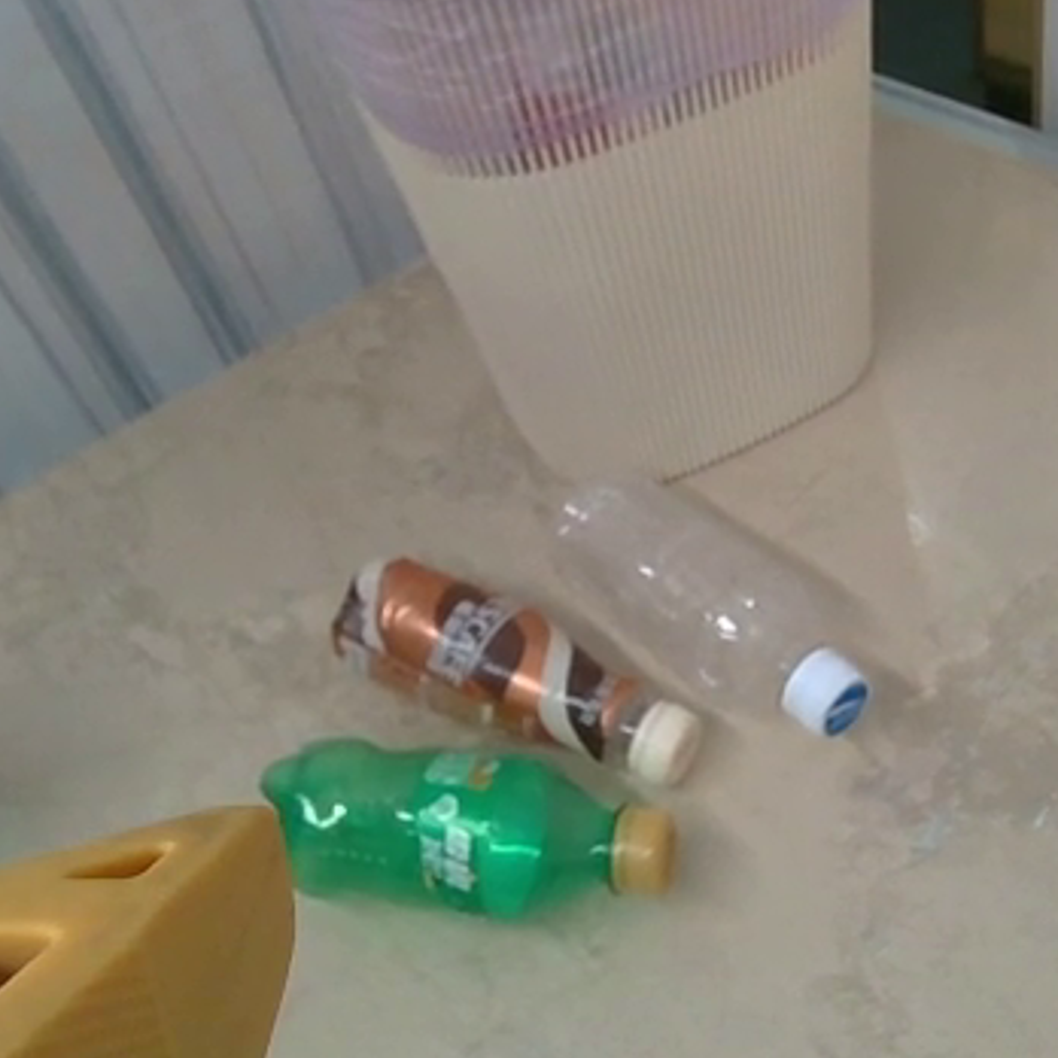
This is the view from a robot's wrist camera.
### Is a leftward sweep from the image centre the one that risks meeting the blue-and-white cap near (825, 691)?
No

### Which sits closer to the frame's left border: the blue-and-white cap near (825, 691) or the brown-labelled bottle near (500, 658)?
The brown-labelled bottle

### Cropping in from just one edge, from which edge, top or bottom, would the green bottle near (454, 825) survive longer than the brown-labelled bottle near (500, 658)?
Top

